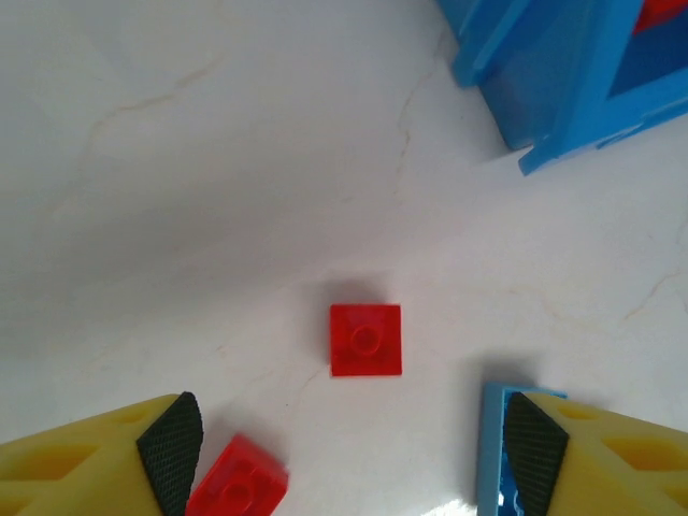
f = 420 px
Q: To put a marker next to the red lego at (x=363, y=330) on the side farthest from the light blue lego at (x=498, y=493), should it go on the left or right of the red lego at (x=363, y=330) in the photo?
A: left
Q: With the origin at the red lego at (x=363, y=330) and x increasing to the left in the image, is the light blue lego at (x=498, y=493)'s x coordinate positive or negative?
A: negative
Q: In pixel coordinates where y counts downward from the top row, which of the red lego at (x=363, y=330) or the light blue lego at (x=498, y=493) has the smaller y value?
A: the red lego
